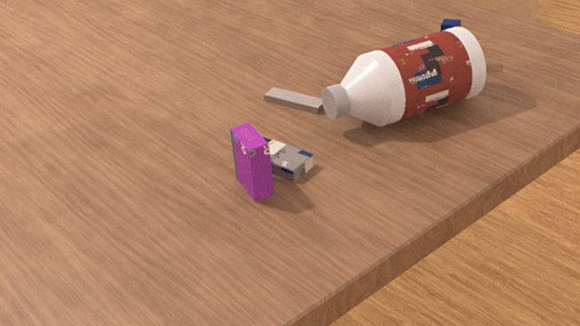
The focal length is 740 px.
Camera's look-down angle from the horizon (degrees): 34
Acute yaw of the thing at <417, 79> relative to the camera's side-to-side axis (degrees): 26
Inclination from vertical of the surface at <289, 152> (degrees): 90
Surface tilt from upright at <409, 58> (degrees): 64
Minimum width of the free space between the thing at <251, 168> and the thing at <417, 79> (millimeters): 85
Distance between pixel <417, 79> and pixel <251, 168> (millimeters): 178
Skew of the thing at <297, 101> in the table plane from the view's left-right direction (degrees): 32
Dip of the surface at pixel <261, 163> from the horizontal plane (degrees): 90
